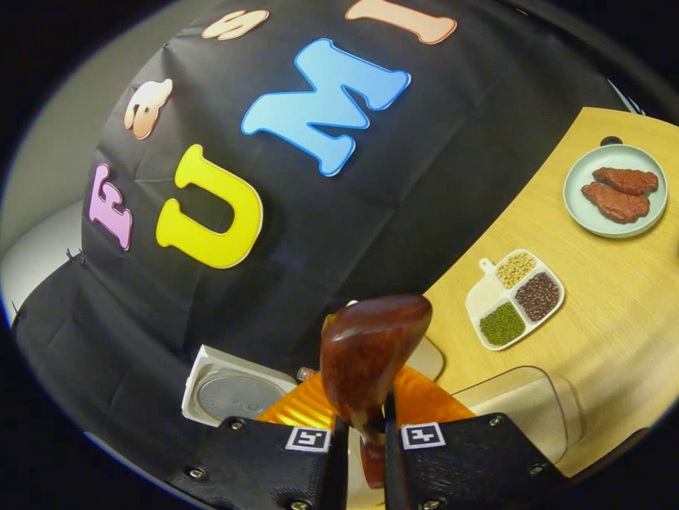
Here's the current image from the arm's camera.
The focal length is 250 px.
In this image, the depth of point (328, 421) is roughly 77 millimeters.
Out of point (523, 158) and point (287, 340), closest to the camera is point (523, 158).
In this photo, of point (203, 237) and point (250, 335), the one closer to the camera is point (203, 237).
